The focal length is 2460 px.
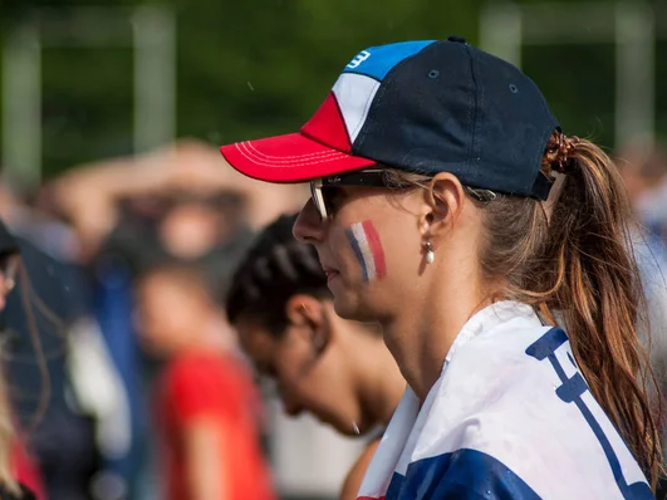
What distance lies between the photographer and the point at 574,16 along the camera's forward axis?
42488mm

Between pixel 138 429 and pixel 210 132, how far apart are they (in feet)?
93.1

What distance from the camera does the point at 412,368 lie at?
13.4 feet

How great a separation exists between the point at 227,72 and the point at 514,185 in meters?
41.5

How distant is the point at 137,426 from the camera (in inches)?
551

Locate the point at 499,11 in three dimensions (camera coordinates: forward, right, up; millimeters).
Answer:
(42242, 2845, 4085)

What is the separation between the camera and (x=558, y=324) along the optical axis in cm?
423

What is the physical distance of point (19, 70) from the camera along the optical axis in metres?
45.2

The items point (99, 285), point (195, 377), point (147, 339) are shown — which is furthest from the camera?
point (99, 285)

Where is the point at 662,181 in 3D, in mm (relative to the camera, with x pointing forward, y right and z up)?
(17993, 2406, 500)

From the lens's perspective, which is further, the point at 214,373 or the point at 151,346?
the point at 151,346

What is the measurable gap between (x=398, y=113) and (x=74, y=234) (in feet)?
46.6

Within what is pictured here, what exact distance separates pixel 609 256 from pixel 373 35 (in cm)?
3760

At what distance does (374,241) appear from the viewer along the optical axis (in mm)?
4015

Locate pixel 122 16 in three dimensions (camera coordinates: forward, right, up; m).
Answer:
(44.23, -3.79, 4.18)

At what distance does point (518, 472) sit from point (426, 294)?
62cm

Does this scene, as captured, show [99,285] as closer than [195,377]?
No

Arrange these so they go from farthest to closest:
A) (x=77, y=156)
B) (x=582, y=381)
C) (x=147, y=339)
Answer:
(x=77, y=156), (x=147, y=339), (x=582, y=381)

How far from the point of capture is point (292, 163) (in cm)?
407

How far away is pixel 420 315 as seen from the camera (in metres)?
4.03

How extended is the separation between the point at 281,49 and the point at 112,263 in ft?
91.4

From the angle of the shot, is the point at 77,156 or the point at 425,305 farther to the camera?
the point at 77,156

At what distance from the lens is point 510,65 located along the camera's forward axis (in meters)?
4.14
